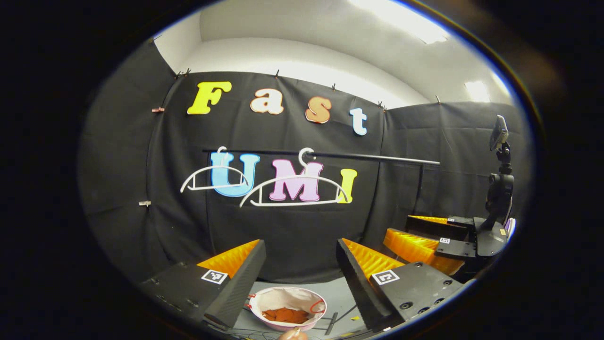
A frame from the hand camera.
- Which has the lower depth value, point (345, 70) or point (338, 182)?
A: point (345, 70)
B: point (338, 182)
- B
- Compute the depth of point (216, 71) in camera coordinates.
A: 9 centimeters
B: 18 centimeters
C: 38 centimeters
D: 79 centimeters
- D
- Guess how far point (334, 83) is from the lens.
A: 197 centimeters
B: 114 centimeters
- B
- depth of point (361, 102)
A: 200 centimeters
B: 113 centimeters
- B
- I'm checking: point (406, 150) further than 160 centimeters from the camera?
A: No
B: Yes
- A
